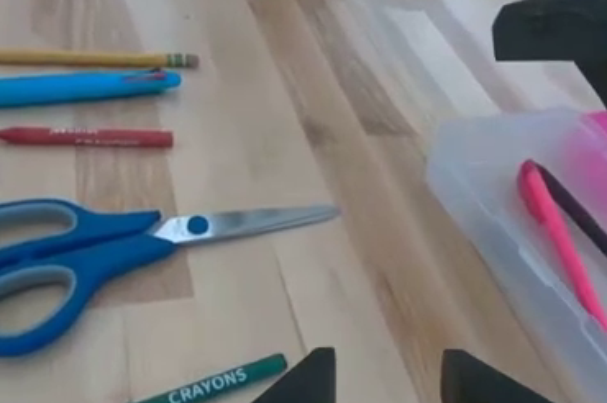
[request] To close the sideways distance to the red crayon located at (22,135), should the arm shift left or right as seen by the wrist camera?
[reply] left
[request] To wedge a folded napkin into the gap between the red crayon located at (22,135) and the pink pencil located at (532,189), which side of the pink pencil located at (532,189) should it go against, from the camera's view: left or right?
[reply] left
